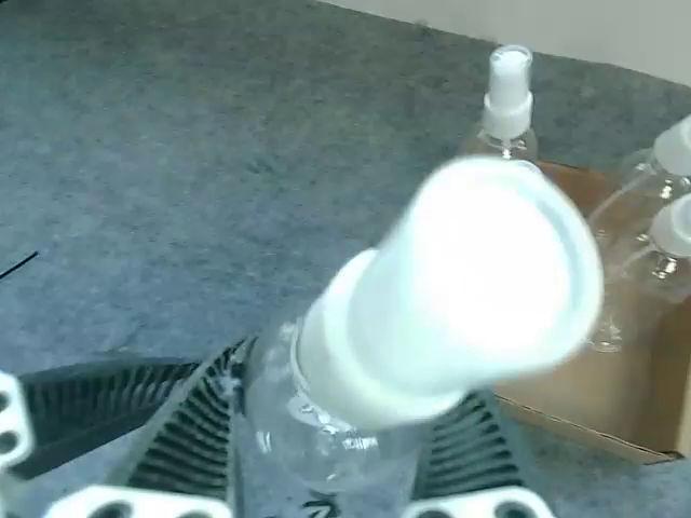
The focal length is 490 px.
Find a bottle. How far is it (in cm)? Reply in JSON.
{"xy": [504, 135], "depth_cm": 24.6}
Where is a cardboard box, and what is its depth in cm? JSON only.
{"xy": [622, 404], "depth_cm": 27.4}
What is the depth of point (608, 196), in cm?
27.4
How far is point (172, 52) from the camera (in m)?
0.47
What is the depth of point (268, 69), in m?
0.45
